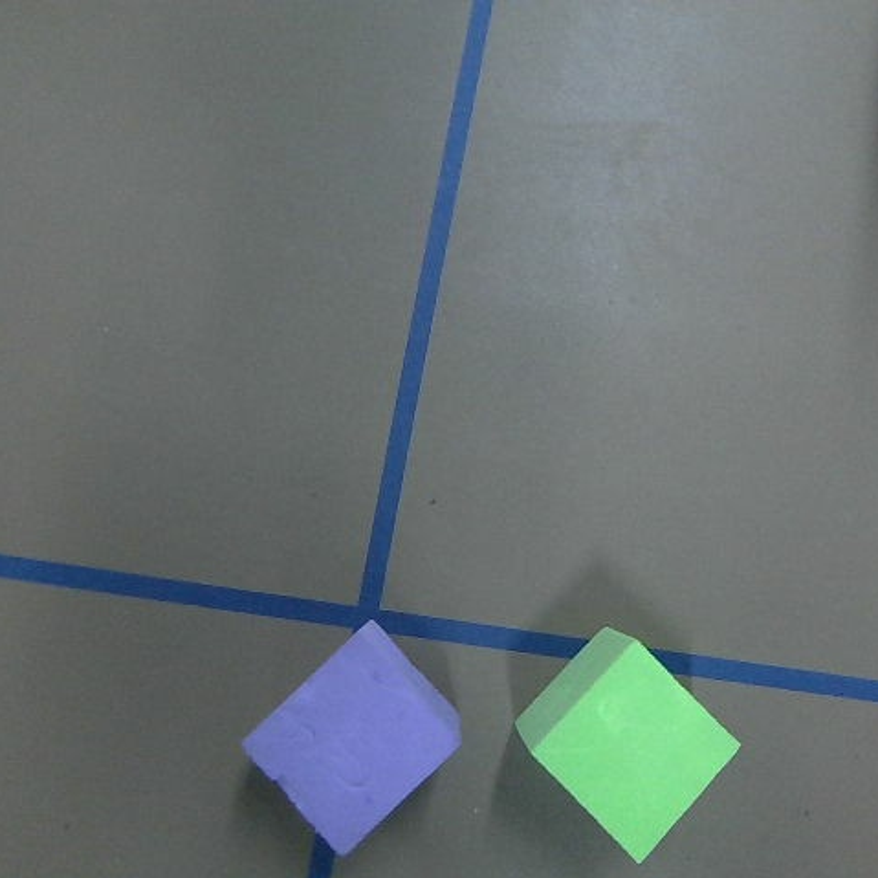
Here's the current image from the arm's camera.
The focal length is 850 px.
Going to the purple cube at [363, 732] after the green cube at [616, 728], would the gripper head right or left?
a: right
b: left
b
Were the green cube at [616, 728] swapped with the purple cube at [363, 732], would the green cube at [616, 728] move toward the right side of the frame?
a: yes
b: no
b
